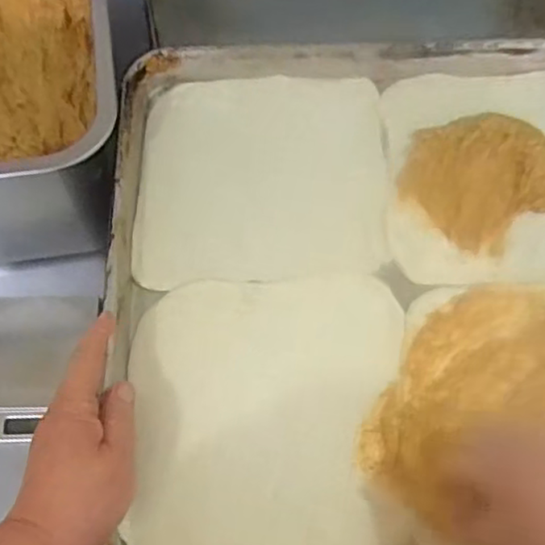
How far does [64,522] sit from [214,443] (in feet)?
0.373

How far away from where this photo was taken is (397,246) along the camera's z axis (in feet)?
1.566

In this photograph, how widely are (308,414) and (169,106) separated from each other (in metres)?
0.278

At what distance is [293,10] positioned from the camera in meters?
0.636

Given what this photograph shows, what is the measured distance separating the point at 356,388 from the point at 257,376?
67 millimetres

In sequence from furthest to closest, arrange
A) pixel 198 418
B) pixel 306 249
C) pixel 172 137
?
pixel 172 137 → pixel 306 249 → pixel 198 418

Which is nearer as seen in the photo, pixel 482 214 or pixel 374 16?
pixel 482 214

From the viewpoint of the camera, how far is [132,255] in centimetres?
47.2

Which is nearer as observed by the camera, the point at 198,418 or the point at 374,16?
the point at 198,418

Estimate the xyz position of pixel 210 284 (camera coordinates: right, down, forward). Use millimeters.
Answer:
(-44, 11, 456)

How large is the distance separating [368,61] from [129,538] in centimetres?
39.9

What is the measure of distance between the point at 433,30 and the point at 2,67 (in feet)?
1.222

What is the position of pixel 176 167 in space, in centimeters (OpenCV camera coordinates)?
(-7.5, -7.7, 51.2)

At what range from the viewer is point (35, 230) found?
0.538 meters

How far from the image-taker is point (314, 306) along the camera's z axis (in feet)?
1.488

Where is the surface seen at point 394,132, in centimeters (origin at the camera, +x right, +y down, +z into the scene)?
(9.2, -10.2, 52.2)

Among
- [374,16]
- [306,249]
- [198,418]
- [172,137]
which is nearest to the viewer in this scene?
[198,418]

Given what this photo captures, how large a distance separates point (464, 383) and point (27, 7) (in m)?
0.464

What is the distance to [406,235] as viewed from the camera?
0.480 m

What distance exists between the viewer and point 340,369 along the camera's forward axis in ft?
1.417

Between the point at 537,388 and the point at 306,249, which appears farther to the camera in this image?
the point at 306,249

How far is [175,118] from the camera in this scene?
53.6cm

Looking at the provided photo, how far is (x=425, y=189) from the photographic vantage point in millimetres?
495
